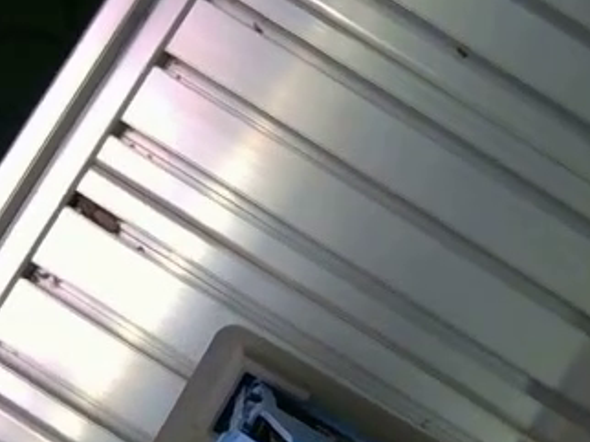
(1) Depth of the spot at pixel (250, 279) from the viewer?
Solution: Measured from the camera, the spot at pixel (250, 279) is 35 centimeters away.
(2) I'm wondering how far the spot at pixel (563, 424) is from the spot at pixel (250, 279).
Solution: Taking depth into account, the spot at pixel (250, 279) and the spot at pixel (563, 424) are 17 centimeters apart.
(3) Can you tell how far the spot at pixel (310, 298) is from the camera?
Solution: Along the camera's viewing axis, the spot at pixel (310, 298) is 35 centimeters out.
(4) Give the depth of the spot at pixel (99, 397) relative to the camera.
Solution: The spot at pixel (99, 397) sits 34 centimeters from the camera.
(5) Quick check: how far is the spot at pixel (99, 397) from the spot at pixel (435, 180)?
Solution: A straight line from the spot at pixel (99, 397) to the spot at pixel (435, 180) would be 19 centimeters long.
(6) In three-dimensional space, how far apart are the spot at pixel (72, 154) and the spot at pixel (310, 298)?
Solution: Measured point to point, the spot at pixel (72, 154) and the spot at pixel (310, 298) are 13 centimeters apart.
(7) How far from the camera would you say the spot at pixel (504, 296) is?
Solution: The camera sees the spot at pixel (504, 296) at a depth of 35 centimeters.
